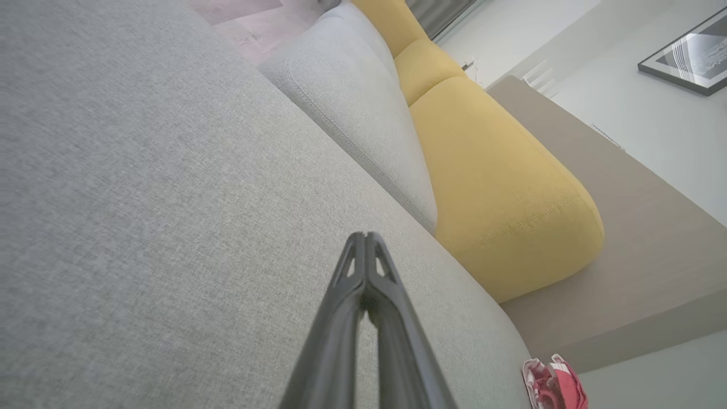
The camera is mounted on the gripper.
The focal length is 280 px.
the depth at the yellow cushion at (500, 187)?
About 74.8 cm
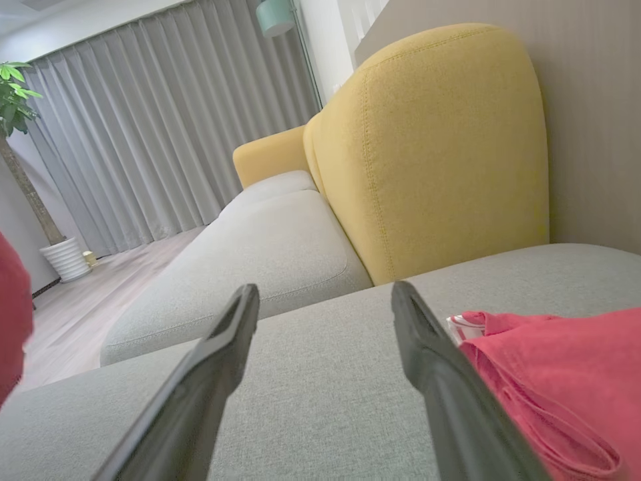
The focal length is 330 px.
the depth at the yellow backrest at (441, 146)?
About 49.1 cm
